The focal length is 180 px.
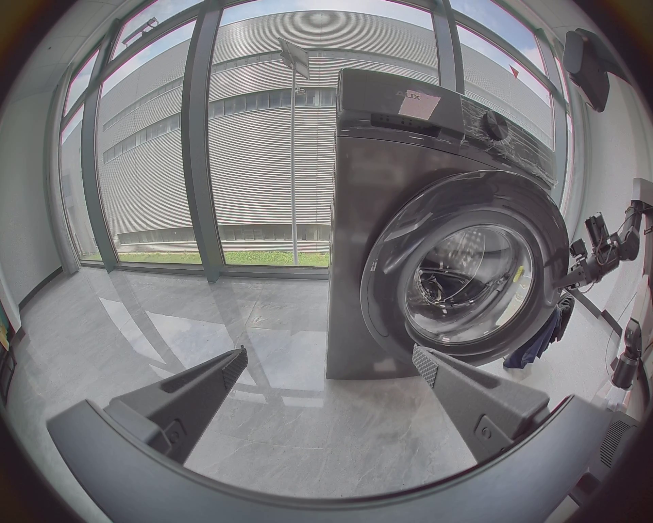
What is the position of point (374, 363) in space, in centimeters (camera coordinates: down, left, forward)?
(32.4, -15.3, 50.4)

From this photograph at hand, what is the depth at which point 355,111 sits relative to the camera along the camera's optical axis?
8.41 inches

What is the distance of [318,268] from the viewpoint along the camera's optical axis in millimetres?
1206

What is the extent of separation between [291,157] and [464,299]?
103.2cm

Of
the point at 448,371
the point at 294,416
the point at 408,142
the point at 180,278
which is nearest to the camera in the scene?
the point at 448,371

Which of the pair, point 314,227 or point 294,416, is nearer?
point 294,416

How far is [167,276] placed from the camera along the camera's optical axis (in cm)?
111.8

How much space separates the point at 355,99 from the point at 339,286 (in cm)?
33.7

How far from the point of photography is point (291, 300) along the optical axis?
0.982m

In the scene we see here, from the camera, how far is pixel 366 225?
308 millimetres

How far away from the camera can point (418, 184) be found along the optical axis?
0.268 m

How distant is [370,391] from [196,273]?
4.420 feet

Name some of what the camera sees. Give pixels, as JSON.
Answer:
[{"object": "machine", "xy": [441, 239]}]

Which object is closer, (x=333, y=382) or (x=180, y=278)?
(x=333, y=382)

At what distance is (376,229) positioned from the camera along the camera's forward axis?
310 mm

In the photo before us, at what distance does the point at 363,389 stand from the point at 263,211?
3.465 feet

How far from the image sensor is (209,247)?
102.9cm

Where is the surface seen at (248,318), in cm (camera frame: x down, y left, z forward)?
(29.1, 39.4, 83.9)
